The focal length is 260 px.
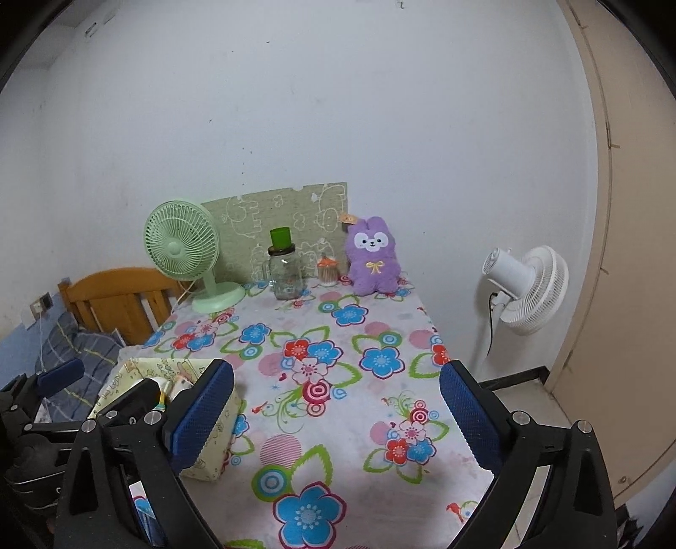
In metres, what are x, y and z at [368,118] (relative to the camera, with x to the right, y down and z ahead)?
(0.092, -0.476, 0.610)

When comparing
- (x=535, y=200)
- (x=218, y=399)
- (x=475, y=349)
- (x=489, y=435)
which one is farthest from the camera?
(x=475, y=349)

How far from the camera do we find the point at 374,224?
0.71m

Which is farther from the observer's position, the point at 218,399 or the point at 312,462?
the point at 312,462

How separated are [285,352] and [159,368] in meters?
0.24

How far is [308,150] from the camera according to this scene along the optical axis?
25.73 inches

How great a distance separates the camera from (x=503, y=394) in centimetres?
107.8

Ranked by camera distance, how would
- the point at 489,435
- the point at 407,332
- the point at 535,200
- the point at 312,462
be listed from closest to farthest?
the point at 489,435
the point at 312,462
the point at 407,332
the point at 535,200

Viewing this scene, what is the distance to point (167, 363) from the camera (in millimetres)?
334

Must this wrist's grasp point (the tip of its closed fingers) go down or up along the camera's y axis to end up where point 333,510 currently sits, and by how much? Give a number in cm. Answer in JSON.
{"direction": "down", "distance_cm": 21.4}

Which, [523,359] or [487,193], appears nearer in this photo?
[487,193]

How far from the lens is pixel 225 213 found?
0.73m

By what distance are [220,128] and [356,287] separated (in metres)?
0.62

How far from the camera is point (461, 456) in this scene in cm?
25.6

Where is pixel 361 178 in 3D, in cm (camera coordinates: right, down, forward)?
(7.3, -31.6, 68.8)

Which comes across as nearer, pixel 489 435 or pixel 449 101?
pixel 489 435

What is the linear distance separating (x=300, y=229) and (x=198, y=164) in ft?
1.29

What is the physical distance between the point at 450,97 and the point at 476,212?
379mm

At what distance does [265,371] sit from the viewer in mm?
448

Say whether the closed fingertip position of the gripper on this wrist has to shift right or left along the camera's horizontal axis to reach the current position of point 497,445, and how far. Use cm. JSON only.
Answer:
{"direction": "right", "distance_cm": 5.0}

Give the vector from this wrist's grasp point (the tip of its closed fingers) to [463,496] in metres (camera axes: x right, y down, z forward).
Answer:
(0.148, 0.206, 0.074)

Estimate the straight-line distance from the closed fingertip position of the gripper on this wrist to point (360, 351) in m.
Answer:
0.36

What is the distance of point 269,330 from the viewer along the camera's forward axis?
566 millimetres

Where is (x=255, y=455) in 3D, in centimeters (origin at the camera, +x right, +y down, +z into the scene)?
(-10.9, 22.6, 29.0)

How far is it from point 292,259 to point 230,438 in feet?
1.50

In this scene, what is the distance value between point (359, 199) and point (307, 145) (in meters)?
0.22

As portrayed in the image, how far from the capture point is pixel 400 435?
12.06 inches
